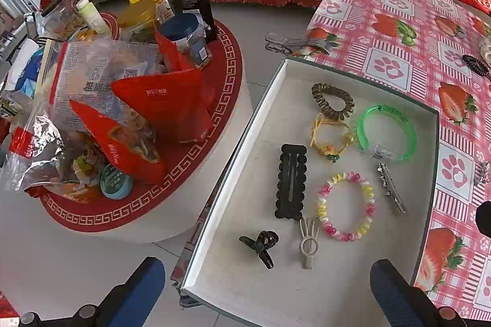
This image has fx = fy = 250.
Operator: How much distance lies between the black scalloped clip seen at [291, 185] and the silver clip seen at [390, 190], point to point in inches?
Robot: 4.3 inches
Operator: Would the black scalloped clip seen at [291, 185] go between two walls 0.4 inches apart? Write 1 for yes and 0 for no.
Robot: 0
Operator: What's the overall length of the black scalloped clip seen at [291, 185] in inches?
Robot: 3.1 inches
